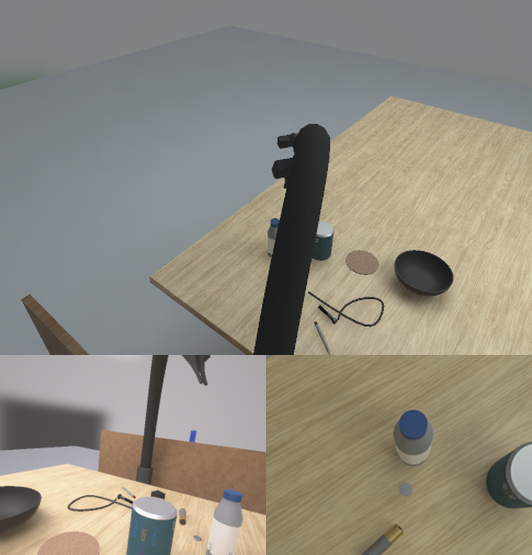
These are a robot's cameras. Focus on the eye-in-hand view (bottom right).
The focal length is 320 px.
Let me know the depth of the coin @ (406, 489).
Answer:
roughly 45 cm
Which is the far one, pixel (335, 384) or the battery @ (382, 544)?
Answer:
pixel (335, 384)
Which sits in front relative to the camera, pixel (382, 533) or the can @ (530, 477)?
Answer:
the can @ (530, 477)
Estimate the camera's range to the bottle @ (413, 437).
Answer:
roughly 33 cm
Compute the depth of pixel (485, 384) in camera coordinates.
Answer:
roughly 48 cm
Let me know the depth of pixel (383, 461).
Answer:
roughly 47 cm
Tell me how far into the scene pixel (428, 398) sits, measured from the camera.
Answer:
roughly 48 cm
